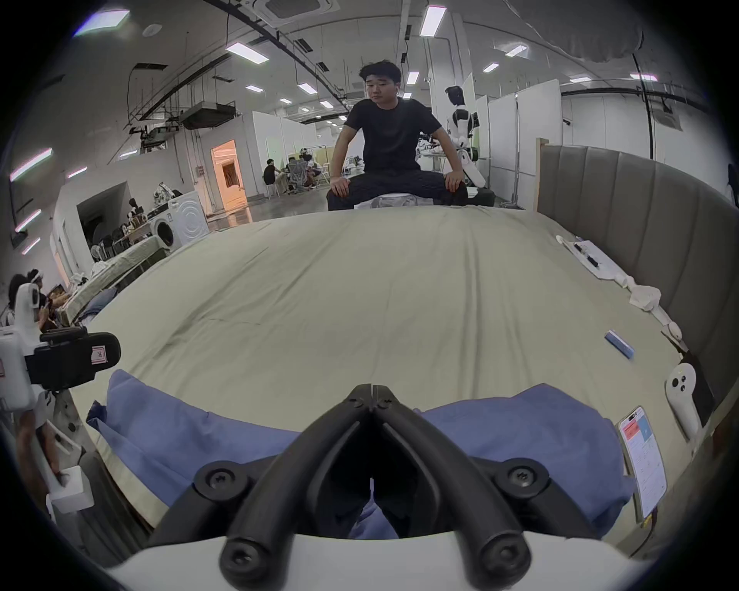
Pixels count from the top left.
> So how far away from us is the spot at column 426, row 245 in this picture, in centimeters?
Approximately 53.5 cm
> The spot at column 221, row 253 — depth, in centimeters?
Approximately 68.9 cm
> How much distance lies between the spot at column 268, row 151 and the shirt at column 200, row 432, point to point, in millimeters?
Approximately 7811 mm
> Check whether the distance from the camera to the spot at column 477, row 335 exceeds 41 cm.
No
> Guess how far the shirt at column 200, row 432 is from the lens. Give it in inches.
Approximately 6.6 in
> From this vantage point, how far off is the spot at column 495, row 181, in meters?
Approximately 3.121 m
